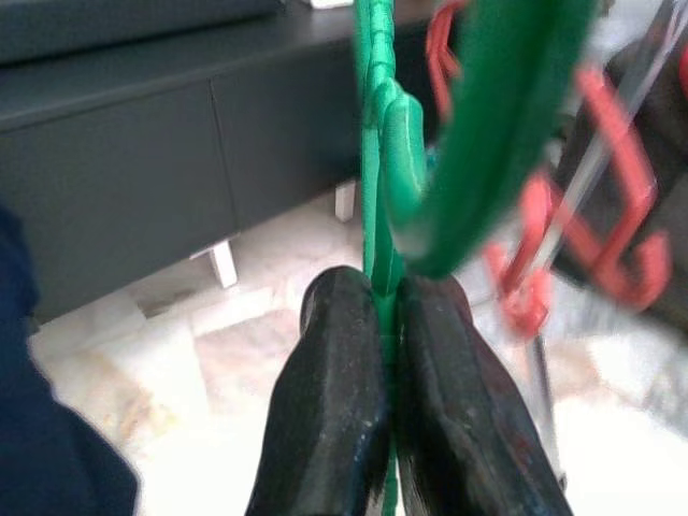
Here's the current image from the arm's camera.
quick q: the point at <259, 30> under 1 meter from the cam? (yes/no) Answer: Yes.
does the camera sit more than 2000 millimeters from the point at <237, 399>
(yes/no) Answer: No.
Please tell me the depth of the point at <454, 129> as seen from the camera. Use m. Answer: Approx. 0.056 meters.
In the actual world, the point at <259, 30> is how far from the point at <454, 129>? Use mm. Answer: Approx. 846 millimeters.
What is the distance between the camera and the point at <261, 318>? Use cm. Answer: Approx. 99.0 centimeters.
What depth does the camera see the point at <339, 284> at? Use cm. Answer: Approx. 8.0 centimeters.
